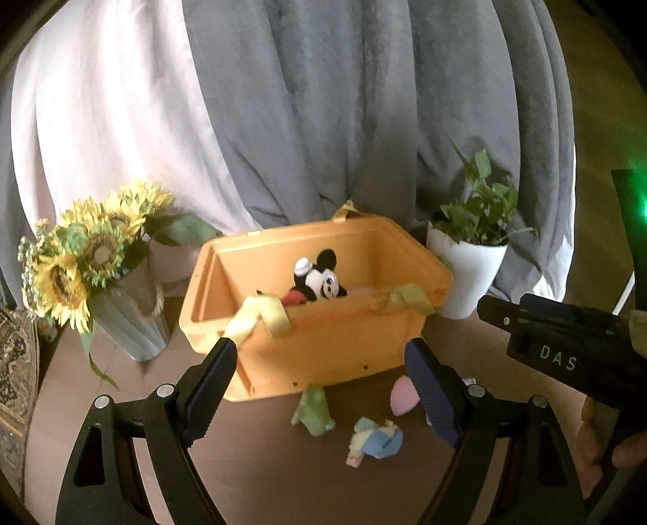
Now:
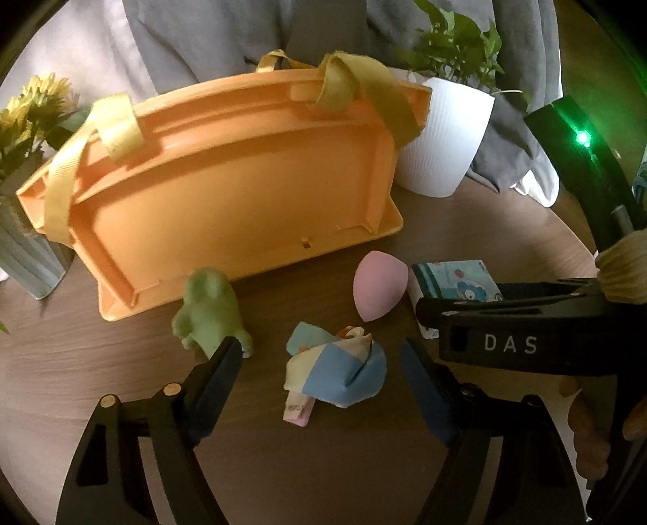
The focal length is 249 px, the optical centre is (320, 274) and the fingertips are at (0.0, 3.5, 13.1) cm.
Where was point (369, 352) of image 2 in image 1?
[395, 432]
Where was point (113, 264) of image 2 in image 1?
[243, 370]
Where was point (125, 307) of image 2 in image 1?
[246, 394]
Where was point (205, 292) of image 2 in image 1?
[313, 400]
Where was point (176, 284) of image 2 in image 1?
[282, 385]
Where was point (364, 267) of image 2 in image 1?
[397, 386]
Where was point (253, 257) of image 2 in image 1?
[332, 374]
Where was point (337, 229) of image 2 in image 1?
[385, 357]
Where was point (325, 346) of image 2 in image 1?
[373, 429]
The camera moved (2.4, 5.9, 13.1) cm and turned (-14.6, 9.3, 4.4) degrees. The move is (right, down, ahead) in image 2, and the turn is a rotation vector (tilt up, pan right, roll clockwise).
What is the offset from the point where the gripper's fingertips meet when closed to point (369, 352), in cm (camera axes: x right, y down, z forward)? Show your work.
In image 1: (395, 432)
Lens distortion: too large to triangulate
Depth by eye ≈ 11.7 cm
Right of the camera ≈ 2.4 cm
Down from the camera ≈ 3.9 cm
Offset = (right, down, depth) − fingertips = (2.4, 3.9, 11.7) − (0.0, 3.5, 13.1) = (2.4, 0.4, -1.4) cm
Between the fingers? maybe
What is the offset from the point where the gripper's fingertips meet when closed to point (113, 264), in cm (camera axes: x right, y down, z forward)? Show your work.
In image 1: (243, 370)
Lens distortion: too large to triangulate
Depth by eye ≈ 13.0 cm
Right of the camera ≈ -14.6 cm
Down from the camera ≈ -0.7 cm
Offset = (right, down, depth) − fingertips = (-14.6, -0.7, 13.0) − (0.0, 3.5, 13.1) = (-14.6, -4.2, -0.1) cm
Between the fingers? no
